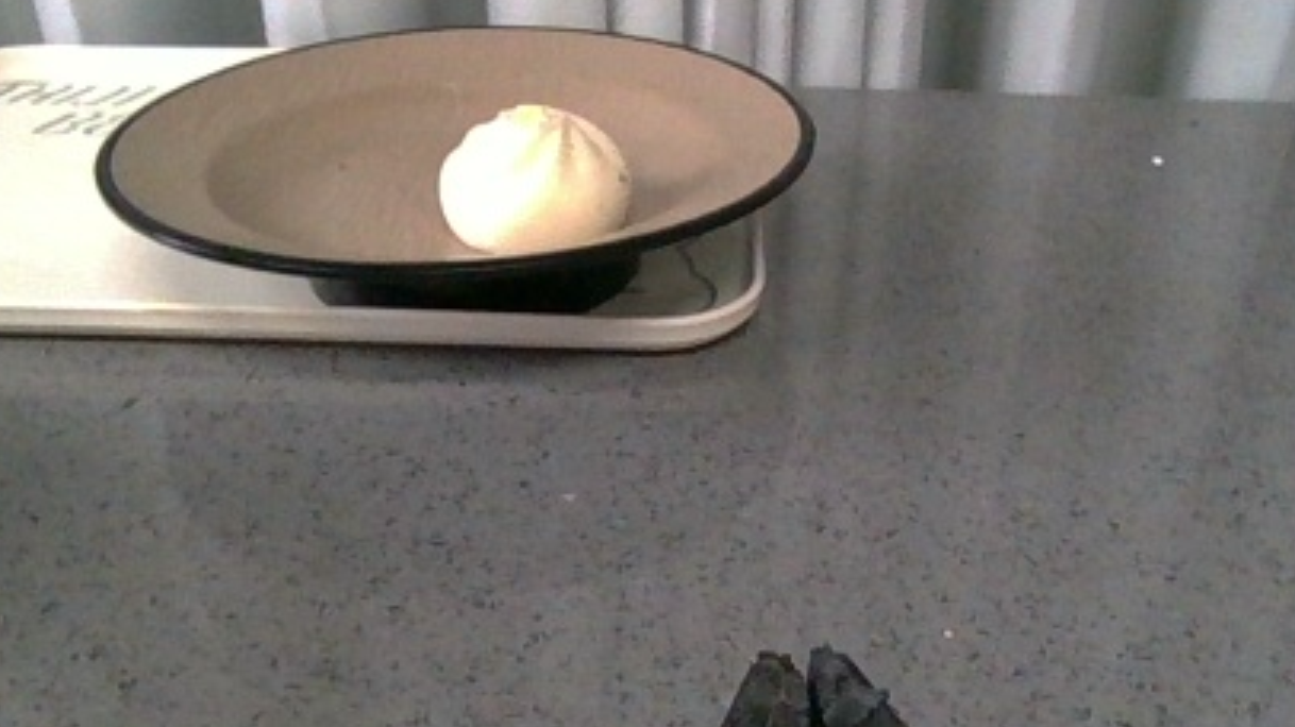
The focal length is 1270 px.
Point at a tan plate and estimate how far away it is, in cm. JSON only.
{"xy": [295, 161], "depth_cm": 43.6}
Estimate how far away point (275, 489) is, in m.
0.328
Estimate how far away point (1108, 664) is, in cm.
27.3
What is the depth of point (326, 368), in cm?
38.0
